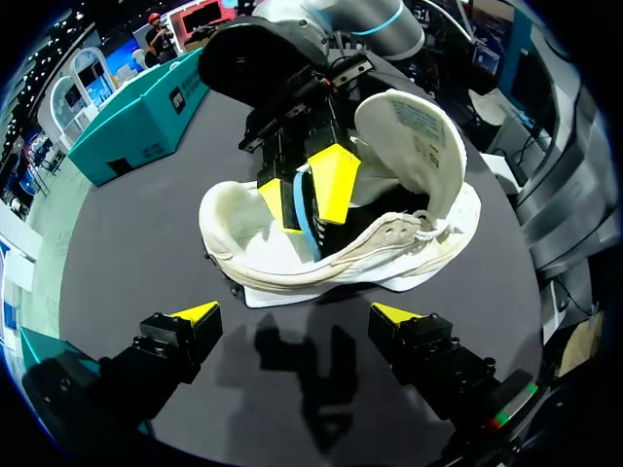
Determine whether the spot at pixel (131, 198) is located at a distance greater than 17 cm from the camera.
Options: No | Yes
Yes

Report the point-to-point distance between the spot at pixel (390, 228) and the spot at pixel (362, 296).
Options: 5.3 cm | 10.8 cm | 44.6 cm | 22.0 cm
10.8 cm

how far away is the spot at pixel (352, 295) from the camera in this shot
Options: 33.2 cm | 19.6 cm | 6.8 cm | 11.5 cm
19.6 cm

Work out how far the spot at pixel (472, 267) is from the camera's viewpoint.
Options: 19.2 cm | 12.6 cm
19.2 cm

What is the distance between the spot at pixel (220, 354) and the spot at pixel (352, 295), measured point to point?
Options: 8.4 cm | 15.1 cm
15.1 cm

